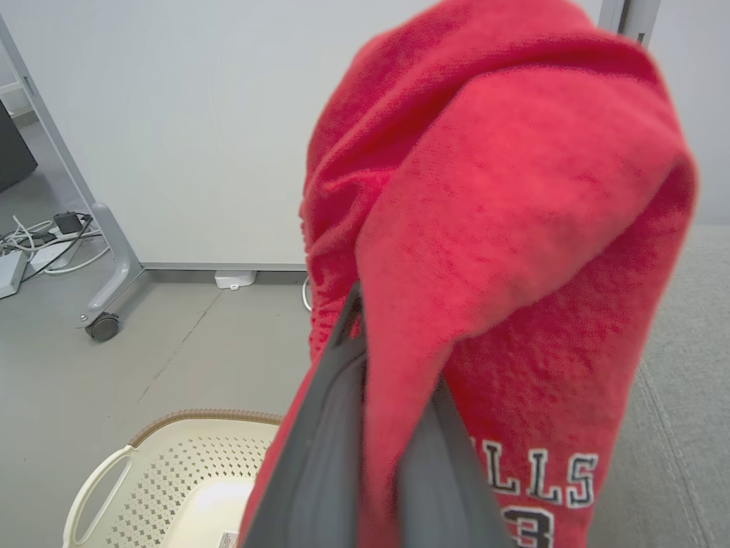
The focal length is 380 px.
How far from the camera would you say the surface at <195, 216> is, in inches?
Approximately 32.5 in

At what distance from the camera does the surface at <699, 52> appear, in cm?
Approximately 49.5 cm

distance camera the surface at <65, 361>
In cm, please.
Approximately 81.0 cm

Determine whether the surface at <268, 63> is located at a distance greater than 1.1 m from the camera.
No

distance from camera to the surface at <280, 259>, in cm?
Approximately 86.5 cm

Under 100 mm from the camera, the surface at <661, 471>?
No

